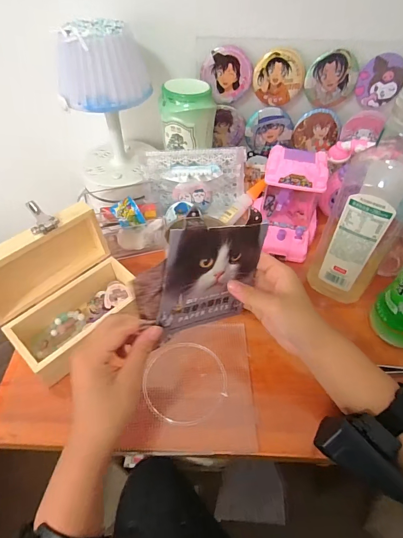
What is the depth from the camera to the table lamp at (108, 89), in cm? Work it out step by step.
Opposite edges: (91, 19), (137, 201)
Real span across the line of sight ≈ 25.7 cm
Apparent span = √((137 - 91)² + (201 - 19)²) = 188 px
Focal length ≈ 330 px
Depth = focal length · real span / apparent span = 330 · 25.7 / 188 = 45.1 cm
